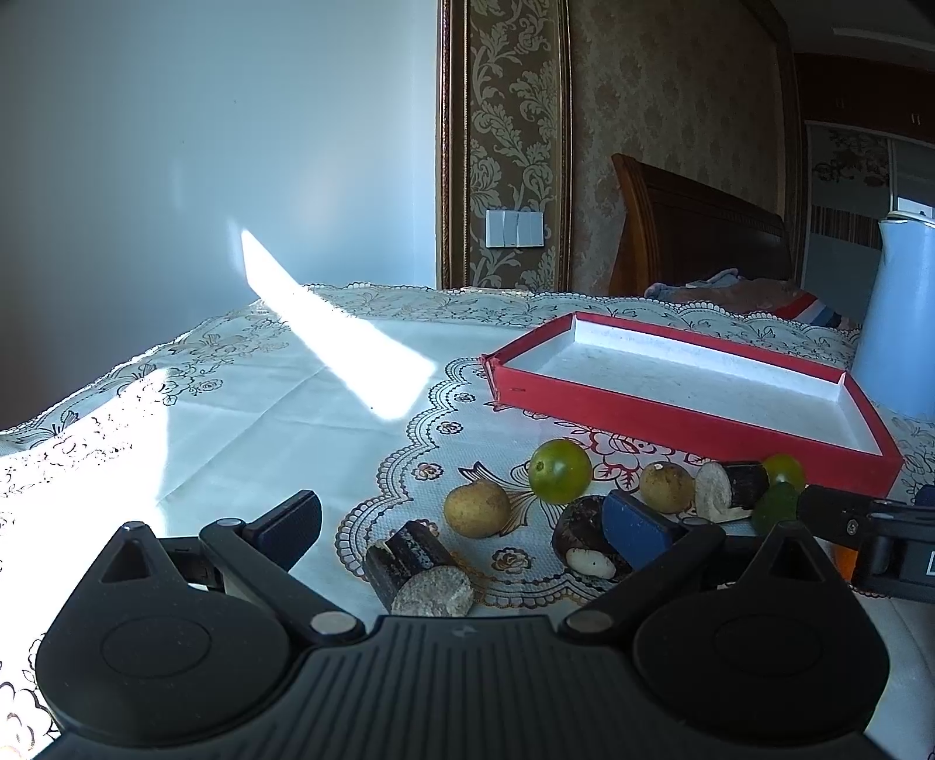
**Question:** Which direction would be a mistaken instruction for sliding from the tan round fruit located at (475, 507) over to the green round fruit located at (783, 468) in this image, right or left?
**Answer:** Left

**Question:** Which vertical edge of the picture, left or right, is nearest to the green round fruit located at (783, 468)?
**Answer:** Right

